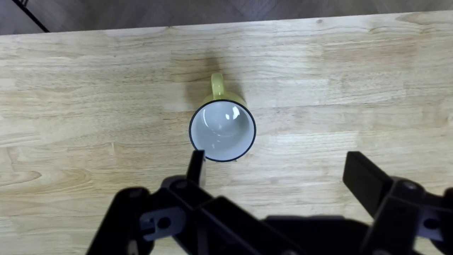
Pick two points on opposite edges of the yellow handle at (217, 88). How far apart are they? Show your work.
Actual size ≈ 3.7 cm
Endpoints: (216, 73), (219, 98)
Size in pixels = √((219 - 216)² + (98 - 73)²) = 25 px
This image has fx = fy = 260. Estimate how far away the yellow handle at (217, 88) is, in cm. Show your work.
Distance = focal length × actual size / size in pixels = 260 × 3.7 / 25 = 38.5 cm
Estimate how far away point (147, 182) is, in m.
0.497
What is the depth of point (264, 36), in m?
0.405
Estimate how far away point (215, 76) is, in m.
0.366
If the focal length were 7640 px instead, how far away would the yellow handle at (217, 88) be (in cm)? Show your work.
Distance = focal length × actual size / size in pixels = 7640 × 3.7 / 25 = 1130.7 cm
